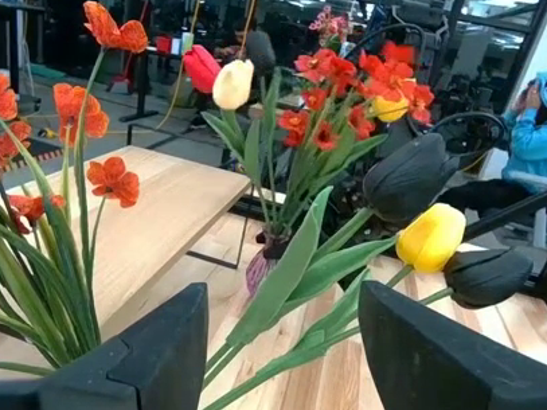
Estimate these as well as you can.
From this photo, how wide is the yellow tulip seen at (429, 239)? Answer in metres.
0.031 metres.
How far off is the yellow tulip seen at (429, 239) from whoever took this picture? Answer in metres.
0.270 metres.
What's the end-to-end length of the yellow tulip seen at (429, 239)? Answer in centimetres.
4.5 centimetres.
